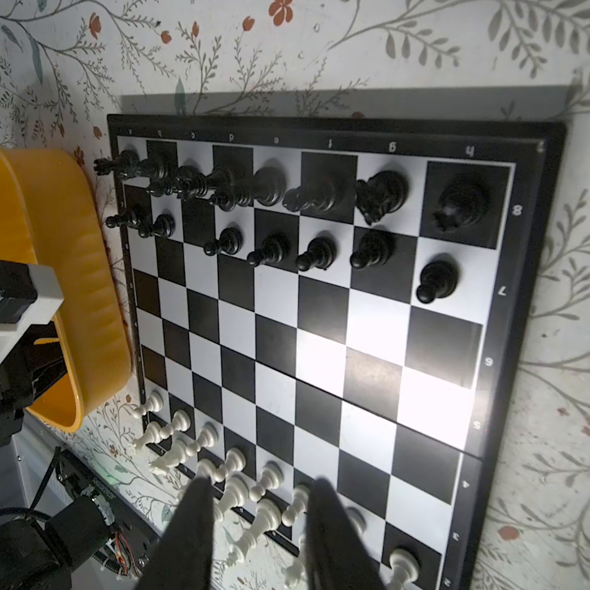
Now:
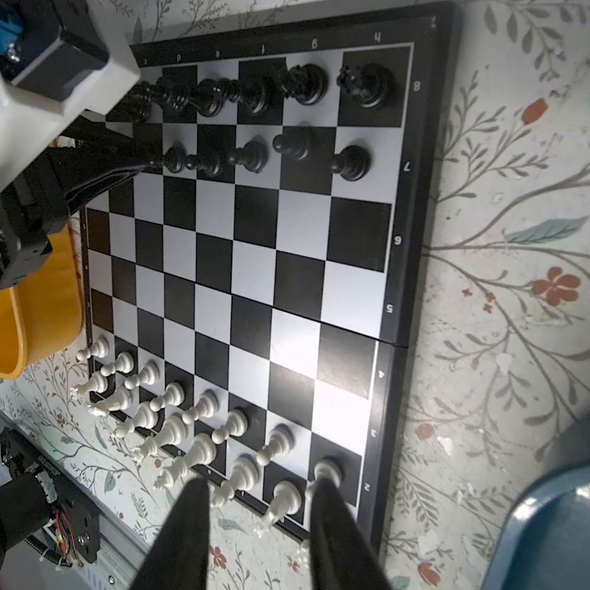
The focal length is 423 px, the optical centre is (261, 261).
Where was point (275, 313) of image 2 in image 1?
[346, 406]
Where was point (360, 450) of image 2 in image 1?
[440, 549]
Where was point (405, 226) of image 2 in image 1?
[497, 349]
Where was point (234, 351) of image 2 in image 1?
[300, 432]
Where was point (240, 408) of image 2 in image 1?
[306, 484]
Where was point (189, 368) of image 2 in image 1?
[250, 437]
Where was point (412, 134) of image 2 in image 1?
[509, 258]
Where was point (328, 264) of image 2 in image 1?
[406, 370]
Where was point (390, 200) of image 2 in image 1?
[481, 321]
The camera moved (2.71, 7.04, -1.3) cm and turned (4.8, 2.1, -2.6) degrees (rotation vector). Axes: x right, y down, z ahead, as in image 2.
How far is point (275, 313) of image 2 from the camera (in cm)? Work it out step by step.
Same point in image 1: (346, 406)
Lens distortion: small, but non-square pixels can throw off triangulation
Depth ≈ 24.9 cm
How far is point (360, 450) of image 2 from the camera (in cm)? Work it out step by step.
Same point in image 1: (440, 549)
Lens distortion: small, but non-square pixels can throw off triangulation
Depth ≈ 22.9 cm
